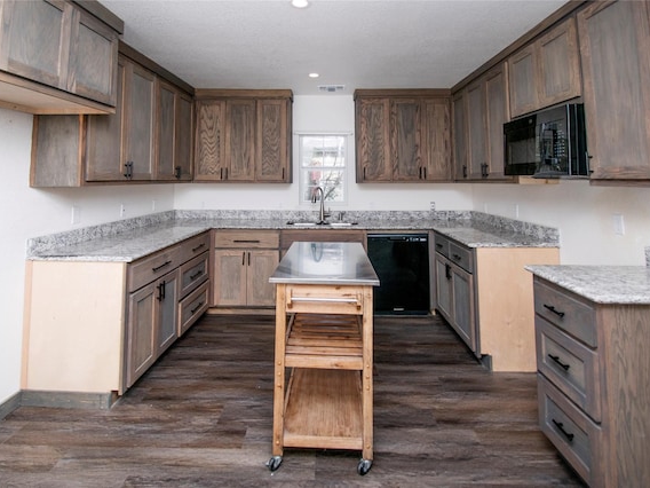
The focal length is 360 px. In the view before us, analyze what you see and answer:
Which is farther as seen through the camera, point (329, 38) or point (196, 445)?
point (329, 38)

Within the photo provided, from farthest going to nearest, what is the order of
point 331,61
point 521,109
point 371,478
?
1. point 331,61
2. point 521,109
3. point 371,478

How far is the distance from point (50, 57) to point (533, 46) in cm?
297

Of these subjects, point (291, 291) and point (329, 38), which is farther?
point (329, 38)

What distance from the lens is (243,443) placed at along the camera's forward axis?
1.92 metres

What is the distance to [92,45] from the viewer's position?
2176 millimetres

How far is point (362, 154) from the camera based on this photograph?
13.8 ft

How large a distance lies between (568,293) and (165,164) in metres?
3.42

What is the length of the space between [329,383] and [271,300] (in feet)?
6.19

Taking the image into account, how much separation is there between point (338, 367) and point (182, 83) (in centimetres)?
345

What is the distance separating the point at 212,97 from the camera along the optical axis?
4175mm

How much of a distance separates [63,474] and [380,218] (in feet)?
12.3

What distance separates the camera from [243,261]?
3.99 m

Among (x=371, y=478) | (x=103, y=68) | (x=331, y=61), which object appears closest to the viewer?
(x=371, y=478)

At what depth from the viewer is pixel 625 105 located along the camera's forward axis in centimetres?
168

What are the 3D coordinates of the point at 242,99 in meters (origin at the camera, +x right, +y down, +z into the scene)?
(-0.96, -1.67, 4.19)

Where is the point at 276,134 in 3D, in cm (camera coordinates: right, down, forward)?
(-57, -127, 422)

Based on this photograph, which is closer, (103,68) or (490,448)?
(490,448)

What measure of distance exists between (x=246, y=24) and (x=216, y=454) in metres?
2.69

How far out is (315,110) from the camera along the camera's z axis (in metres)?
4.52

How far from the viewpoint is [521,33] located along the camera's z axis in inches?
105

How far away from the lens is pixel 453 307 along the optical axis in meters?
3.37

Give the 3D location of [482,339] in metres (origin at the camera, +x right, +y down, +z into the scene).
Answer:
(1.21, 0.74, 2.79)
